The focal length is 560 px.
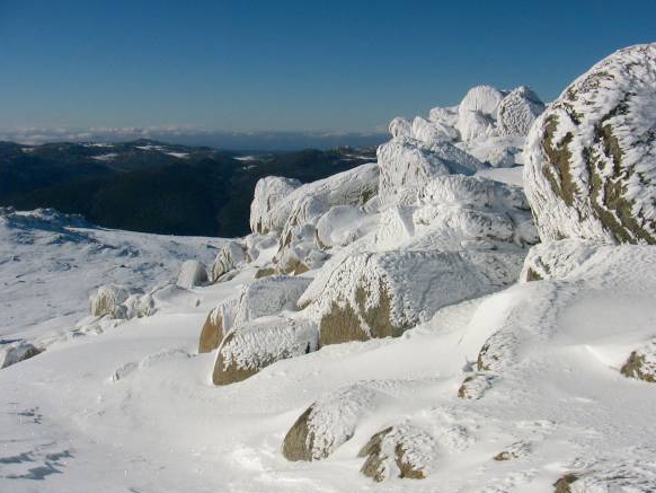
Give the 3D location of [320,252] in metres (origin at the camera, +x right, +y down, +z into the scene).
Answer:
(-0.29, 0.22, 22.06)

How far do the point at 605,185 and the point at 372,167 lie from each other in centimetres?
1975

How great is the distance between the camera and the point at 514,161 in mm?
31167

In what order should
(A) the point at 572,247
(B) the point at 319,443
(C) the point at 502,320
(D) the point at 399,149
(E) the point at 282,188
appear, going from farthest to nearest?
(E) the point at 282,188 → (D) the point at 399,149 → (A) the point at 572,247 → (C) the point at 502,320 → (B) the point at 319,443

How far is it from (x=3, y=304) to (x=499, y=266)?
38339mm

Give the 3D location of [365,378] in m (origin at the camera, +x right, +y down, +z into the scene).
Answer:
(0.75, 2.63, 11.08)

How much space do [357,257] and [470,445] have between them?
7649 mm

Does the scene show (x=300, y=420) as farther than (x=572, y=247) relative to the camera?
No

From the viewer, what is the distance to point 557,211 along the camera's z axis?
1270 cm

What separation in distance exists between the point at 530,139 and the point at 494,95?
36721 mm

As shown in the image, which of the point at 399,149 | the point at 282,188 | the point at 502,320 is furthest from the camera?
the point at 282,188

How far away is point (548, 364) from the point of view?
27.0 ft

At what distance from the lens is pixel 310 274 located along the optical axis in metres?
19.4

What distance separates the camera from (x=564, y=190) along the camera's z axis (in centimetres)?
1240

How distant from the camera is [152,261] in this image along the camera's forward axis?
50917 mm

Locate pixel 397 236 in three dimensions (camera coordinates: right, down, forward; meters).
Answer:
(2.17, -0.32, 17.43)

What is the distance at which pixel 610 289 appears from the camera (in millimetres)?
10058

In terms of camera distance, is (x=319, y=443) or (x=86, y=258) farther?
(x=86, y=258)

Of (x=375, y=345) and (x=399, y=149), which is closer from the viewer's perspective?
(x=375, y=345)

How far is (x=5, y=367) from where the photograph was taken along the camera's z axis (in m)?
21.7

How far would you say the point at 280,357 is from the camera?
13.6m

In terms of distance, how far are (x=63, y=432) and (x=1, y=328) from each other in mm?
25885

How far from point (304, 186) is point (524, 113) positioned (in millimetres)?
16887
